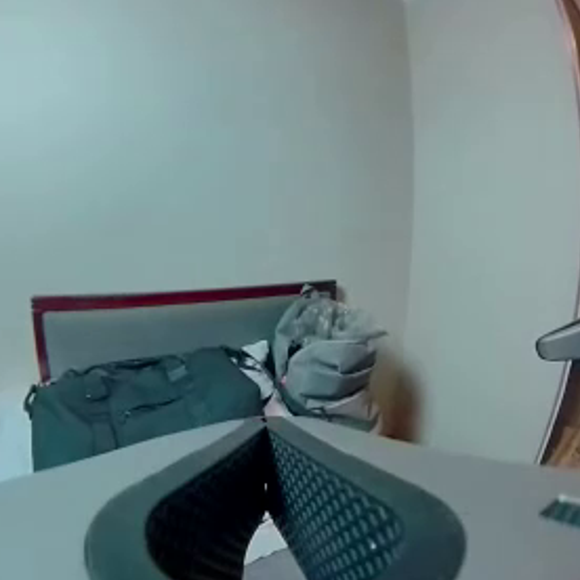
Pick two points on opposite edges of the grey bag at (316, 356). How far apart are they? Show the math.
Physical size: about 25.6 cm
Edges: (275, 353), (375, 361)
Apparent size = sqrt((375 - 275)^2 + (361 - 353)^2) = 100 px
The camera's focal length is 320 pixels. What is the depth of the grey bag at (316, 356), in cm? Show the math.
Distance = focal length * physical size / apparent size = 320 * 25.6 / 100 = 81.9 cm
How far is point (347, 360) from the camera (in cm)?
69.9
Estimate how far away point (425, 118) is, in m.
1.172
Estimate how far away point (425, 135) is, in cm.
118.4
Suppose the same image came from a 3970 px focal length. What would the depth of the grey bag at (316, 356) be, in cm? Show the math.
Distance = focal length * physical size / apparent size = 3970 * 25.6 / 100 = 1016.3 cm
